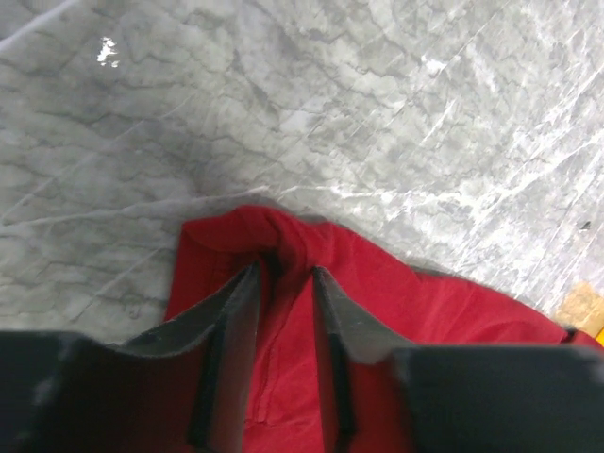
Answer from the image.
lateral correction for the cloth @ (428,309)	Right.
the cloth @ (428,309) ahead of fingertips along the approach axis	3 cm.
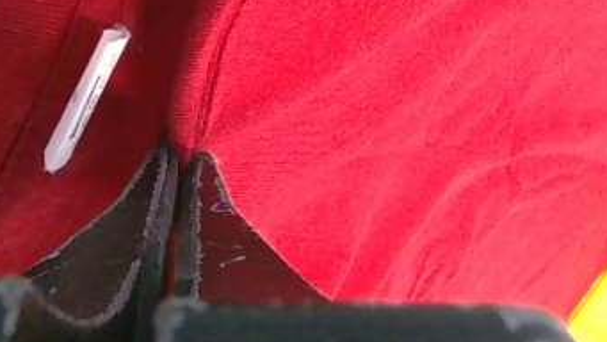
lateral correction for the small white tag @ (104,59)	Left.
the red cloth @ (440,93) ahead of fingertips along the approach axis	6 cm.
